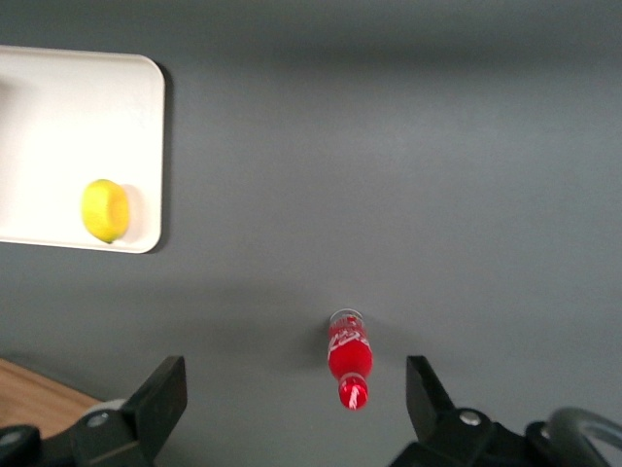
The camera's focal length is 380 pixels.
* **camera depth of point (597, 362):** 52.8 centimetres
* **point (226, 157) depth value:** 51.4 centimetres
* **point (113, 242) z-depth:** 52.7 centimetres
* **estimated depth of point (263, 67):** 50.2 centimetres
* **d(point (597, 362), point (113, 242)):** 70.8 centimetres
* **point (542, 55) camera distance:** 49.1 centimetres
